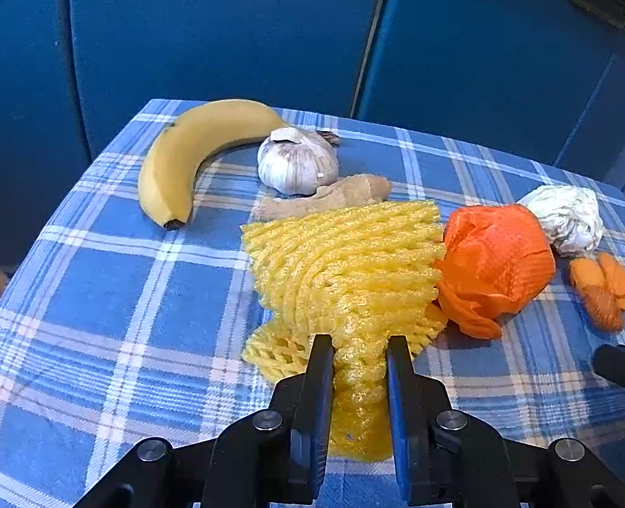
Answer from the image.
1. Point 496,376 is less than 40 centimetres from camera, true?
Yes.
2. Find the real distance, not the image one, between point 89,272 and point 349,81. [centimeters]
40.2 centimetres.
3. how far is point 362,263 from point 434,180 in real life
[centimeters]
19.0 centimetres.
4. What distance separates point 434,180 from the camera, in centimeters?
28.7 centimetres.
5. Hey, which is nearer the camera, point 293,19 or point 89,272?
Point 89,272.
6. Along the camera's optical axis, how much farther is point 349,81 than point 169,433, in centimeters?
32.3 centimetres.
